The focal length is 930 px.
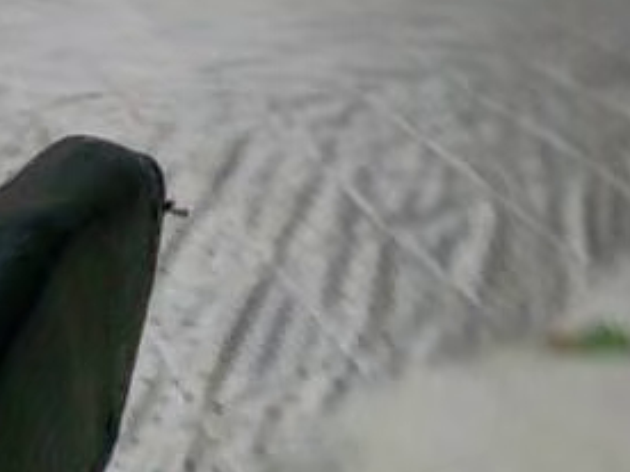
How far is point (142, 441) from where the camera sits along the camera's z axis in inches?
20.53

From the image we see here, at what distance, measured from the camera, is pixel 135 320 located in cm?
10.1

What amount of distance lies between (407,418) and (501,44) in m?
0.588

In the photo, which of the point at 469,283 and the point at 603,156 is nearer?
the point at 469,283

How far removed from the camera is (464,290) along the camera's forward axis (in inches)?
24.18

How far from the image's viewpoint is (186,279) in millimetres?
623

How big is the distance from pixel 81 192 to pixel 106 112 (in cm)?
73.3

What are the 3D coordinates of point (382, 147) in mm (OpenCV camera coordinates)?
(54, -72, 750)

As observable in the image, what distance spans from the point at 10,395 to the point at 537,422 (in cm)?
32.6

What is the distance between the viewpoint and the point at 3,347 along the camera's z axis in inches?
2.64

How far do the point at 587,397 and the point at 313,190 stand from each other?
1.191ft

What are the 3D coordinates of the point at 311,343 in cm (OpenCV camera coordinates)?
(-0.1, 6.3, 57.7)

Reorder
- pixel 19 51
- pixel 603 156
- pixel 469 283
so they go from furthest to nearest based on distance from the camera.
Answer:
pixel 19 51, pixel 603 156, pixel 469 283

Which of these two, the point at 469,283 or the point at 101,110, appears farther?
the point at 101,110

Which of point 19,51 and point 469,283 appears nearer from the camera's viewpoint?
point 469,283

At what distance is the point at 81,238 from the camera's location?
80mm

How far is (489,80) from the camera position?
0.837 meters

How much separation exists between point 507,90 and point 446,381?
48.0 cm

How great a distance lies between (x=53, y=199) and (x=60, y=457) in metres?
0.021

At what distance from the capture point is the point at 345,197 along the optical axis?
27.38 inches

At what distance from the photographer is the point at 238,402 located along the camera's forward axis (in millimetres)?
540

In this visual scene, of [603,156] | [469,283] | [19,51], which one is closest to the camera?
[469,283]

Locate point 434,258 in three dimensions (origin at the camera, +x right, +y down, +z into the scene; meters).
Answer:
(0.082, 0.015, 0.640)
